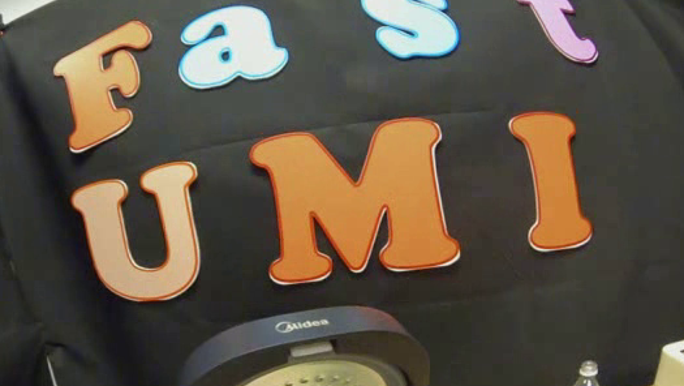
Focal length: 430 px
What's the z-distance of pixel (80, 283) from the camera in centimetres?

I'd say 83.6 centimetres.

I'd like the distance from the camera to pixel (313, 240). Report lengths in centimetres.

The depth is 77.3 centimetres.

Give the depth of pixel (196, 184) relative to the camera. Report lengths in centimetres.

Close to 80.3 centimetres.

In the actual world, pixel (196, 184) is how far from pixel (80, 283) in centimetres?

roughly 42.6 centimetres

